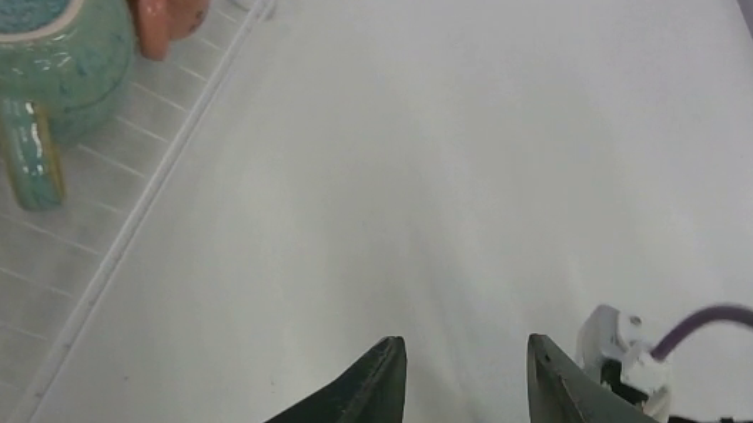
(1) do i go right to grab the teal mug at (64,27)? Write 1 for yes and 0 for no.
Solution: 0
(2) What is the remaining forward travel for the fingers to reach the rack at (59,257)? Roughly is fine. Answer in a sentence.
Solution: Depth-wise, along the approach, the rack at (59,257) lies in front of the fingers by 0.14 m.
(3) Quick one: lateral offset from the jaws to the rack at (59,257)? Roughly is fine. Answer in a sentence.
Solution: The side-to-side move that centers the gripper on the rack at (59,257) is 0.25 m to the left.
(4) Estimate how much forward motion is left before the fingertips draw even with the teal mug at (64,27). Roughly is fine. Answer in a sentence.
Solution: The axial distance from the jaws to the teal mug at (64,27) is 0.16 m.
